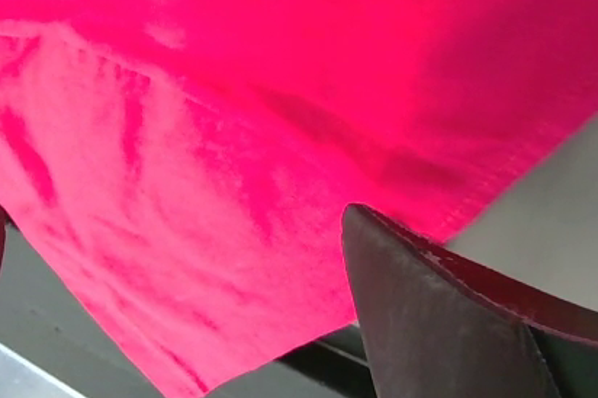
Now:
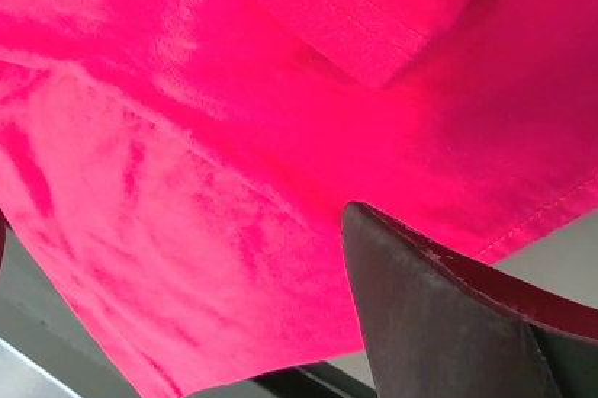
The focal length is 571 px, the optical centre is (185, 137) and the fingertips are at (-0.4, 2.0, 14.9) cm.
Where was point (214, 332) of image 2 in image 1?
[234, 310]
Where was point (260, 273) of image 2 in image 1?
[275, 232]
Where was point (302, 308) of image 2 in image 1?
[324, 265]
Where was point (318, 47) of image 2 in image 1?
out of view
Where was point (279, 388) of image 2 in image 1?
[308, 366]
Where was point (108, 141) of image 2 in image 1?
[104, 108]
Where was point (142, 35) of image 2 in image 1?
out of view
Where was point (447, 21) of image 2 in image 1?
out of view
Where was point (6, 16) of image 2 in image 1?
out of view
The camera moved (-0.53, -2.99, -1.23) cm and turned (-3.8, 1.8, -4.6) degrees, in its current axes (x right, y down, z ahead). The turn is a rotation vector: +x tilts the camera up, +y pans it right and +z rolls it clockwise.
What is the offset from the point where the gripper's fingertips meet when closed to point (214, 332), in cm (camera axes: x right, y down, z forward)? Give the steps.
Match in image 1: (234, 310)
Lens distortion: small
Without the rotation = (234, 310) rotated by (3.8, -1.8, 4.6) degrees = (203, 272)
Shift in y = 272 - 332 = -60 px
Pixels from centre = 272 - 137 = 135 px
Depth = (focal length * move down - pixels from centre * move ahead) / shift = (571 * (-2.99) - 135 * (-1.23)) / (-60) = (-1707.29 - (-166.05)) / (-60) = -1541.24 / (-60) = 25.7 cm
Right of the camera = (x - centre x) * depth / focal length = (214 - 185) * 25.7 / 571 = 1.3 cm
Down from the camera = (y - centre y) * depth / focal length = (332 - 137) * 25.7 / 571 = 8.8 cm
From the fingertips = (right, down, depth) - fingertips = (1.3, 8.8, 25.7) - (-0.4, 2.0, 14.9) = (1.7, 6.8, 10.8) cm
Between the fingers? no
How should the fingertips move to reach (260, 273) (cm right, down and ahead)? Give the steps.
Match in image 1: (275, 232)
Lens distortion: small
Without the rotation = (275, 232) rotated by (3.8, -1.8, 4.6) degrees = (250, 199)
Shift in y = 199 - 273 = -74 px
Pixels from centre = 199 - 137 = 62 px
Depth = (focal length * move down - pixels from centre * move ahead) / shift = (571 * (-2.99) - 62 * (-1.23)) / (-74) = (-1707.29 - (-76.26)) / (-74) = -1631.03 / (-74) = 22.0 cm
Right of the camera = (x - centre x) * depth / focal length = (260 - 185) * 22.0 / 571 = 2.9 cm
Down from the camera = (y - centre y) * depth / focal length = (273 - 137) * 22.0 / 571 = 5.2 cm
From the fingertips = (right, down, depth) - fingertips = (2.9, 5.2, 22.0) - (-0.4, 2.0, 14.9) = (3.3, 3.2, 7.1) cm
Between the fingers? no
